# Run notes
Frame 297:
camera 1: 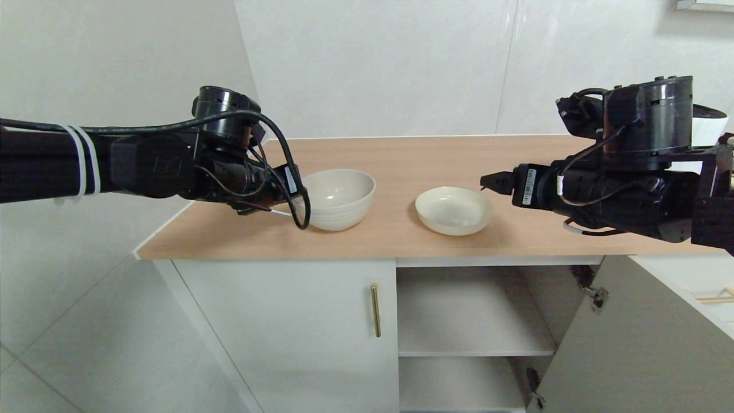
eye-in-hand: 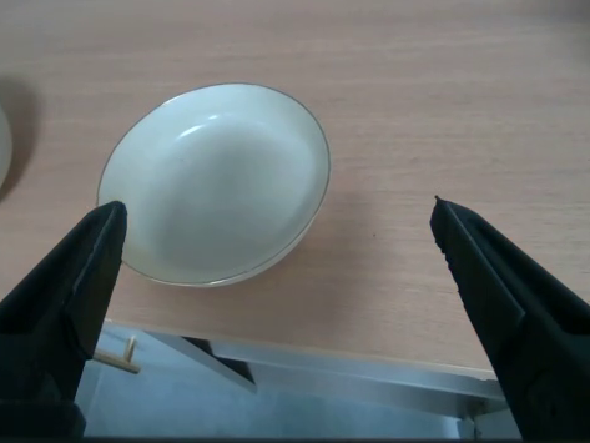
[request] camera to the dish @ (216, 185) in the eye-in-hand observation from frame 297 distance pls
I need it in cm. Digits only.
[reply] 27.1
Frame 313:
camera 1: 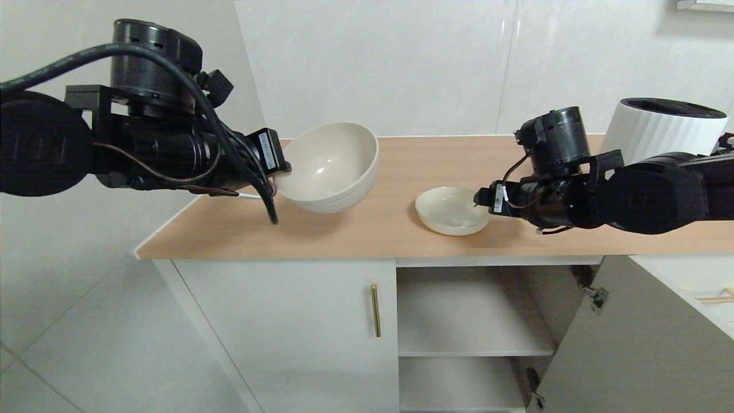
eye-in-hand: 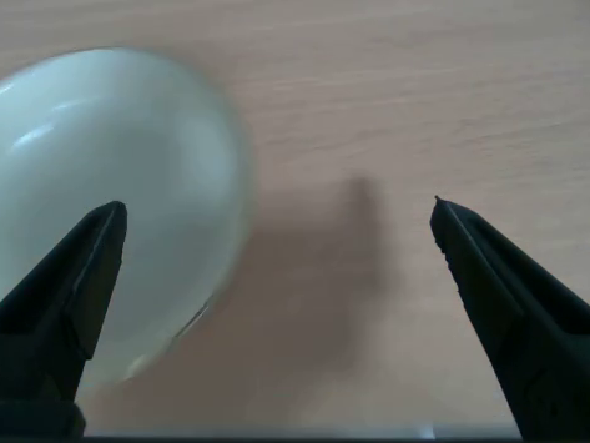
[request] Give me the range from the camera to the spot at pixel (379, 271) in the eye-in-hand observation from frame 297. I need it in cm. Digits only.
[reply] 23.1
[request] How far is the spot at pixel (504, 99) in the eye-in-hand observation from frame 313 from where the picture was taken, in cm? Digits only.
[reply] 19.3
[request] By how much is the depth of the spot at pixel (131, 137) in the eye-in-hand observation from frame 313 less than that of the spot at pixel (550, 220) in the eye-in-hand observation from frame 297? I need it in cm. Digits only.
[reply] 3.8
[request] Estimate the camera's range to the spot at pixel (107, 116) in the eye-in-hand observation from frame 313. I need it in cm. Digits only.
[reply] 19.5
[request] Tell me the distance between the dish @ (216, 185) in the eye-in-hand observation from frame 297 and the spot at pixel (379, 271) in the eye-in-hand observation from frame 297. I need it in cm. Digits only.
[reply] 12.0
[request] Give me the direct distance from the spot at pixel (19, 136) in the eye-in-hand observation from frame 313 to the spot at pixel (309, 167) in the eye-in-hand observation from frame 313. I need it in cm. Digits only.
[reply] 14.1
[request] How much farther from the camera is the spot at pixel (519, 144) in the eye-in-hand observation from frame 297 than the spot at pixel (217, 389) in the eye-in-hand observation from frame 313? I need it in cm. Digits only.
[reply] 9.4
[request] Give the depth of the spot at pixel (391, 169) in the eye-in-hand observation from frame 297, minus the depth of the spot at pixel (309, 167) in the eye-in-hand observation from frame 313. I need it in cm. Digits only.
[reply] 7.2
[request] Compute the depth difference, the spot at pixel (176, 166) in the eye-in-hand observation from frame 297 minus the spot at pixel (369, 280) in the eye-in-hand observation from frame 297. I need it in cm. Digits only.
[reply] 4.8
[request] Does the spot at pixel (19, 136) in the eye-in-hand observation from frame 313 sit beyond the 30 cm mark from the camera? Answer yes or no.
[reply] no
